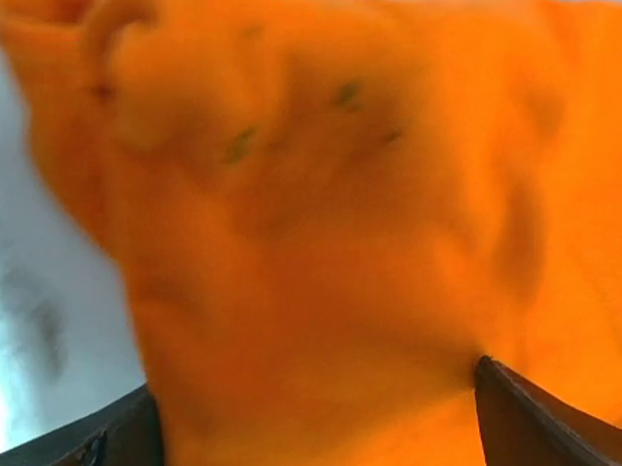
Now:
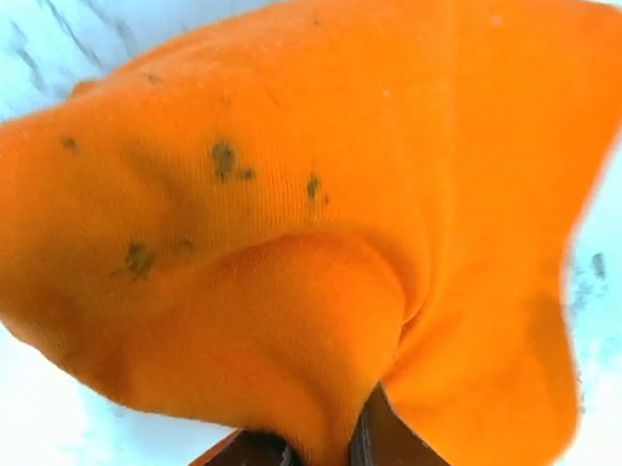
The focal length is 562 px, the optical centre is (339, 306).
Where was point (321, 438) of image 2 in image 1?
on the gripper
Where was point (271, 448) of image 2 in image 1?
on the gripper
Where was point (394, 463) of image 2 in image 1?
on the gripper
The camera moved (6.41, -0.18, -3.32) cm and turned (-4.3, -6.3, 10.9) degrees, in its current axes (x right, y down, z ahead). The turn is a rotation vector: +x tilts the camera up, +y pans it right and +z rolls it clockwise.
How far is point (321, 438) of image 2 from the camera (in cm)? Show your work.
Same point in image 1: it moves with the camera, so can't triangulate
Depth: about 9.4 cm
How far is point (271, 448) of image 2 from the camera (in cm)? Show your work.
Same point in image 1: it moves with the camera, so can't triangulate
Depth: about 9.0 cm
